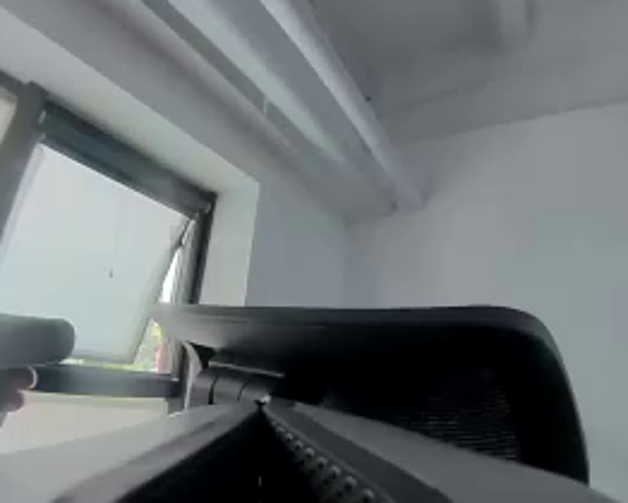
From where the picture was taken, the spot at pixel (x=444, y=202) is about 8.1 feet away.
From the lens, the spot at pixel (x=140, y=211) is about 4.8 feet away.
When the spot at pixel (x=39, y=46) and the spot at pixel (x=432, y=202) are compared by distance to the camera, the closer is the spot at pixel (x=39, y=46).
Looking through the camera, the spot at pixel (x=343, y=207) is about 8.2 feet away.
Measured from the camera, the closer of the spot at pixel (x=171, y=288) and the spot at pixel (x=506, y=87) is the spot at pixel (x=171, y=288).
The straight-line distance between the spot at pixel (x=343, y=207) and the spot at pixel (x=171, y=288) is 4.4 feet.
